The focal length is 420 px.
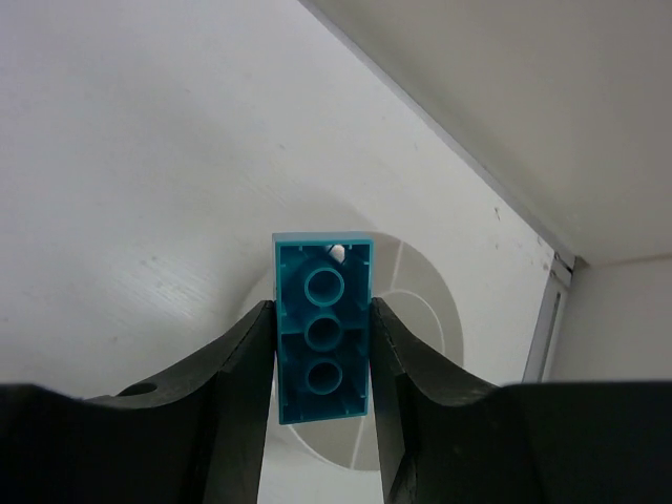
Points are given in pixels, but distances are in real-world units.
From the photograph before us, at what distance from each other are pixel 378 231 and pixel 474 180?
6.41 inches

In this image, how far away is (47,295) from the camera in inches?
10.11

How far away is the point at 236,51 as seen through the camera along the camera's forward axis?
36.0 centimetres

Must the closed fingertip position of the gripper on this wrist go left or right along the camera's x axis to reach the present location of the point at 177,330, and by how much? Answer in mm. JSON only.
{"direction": "left", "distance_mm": 107}

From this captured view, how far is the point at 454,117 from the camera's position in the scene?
48.0 cm

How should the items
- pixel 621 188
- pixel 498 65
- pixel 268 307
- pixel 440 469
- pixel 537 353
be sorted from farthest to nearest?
pixel 537 353
pixel 621 188
pixel 498 65
pixel 268 307
pixel 440 469

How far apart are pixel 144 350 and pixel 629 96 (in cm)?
46.1

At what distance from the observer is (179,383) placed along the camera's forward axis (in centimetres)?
7.6

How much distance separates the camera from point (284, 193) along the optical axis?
0.354 m

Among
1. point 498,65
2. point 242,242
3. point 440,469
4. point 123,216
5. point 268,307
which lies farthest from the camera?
point 498,65

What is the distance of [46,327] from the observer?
0.253 meters

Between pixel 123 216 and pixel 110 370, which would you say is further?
pixel 123 216

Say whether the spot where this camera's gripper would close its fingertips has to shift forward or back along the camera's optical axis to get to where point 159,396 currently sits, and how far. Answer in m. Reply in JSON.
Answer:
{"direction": "back", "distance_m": 0.082}

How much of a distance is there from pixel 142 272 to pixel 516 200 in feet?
1.441

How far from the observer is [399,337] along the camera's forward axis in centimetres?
10.4

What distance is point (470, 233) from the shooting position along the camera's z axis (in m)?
0.463

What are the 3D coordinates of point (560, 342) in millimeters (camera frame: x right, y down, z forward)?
(287, 114, 532)

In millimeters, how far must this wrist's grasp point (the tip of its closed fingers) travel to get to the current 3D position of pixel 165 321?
182

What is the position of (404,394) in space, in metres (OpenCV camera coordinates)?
(0.011, 0.024, 0.070)

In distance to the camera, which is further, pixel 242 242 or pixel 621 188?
pixel 621 188

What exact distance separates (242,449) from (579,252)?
60.5 cm

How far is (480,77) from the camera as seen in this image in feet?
1.396

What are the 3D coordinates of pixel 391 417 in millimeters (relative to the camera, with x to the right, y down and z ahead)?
(11, 32, 83)

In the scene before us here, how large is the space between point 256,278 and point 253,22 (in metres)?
0.236

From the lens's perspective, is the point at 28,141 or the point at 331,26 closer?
the point at 28,141

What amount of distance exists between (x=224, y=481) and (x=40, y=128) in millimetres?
293

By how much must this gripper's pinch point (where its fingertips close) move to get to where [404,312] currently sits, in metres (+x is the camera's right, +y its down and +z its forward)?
(0.048, 0.017, 0.116)
